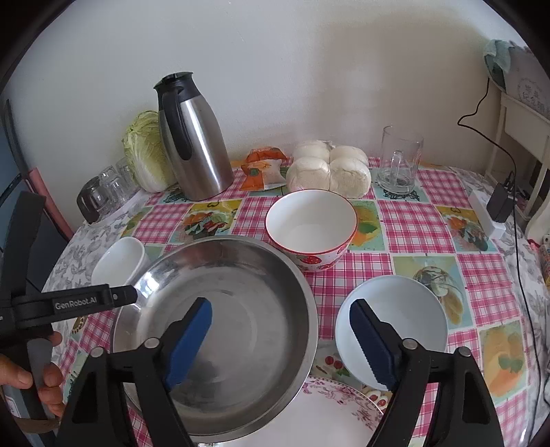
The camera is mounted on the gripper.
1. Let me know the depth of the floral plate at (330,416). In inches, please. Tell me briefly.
5.8 inches or so.
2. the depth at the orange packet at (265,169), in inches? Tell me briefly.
15.3 inches from the camera.
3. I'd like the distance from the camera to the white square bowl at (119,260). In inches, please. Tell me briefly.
About 11.4 inches.
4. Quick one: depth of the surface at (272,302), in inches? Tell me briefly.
8.8 inches, roughly.
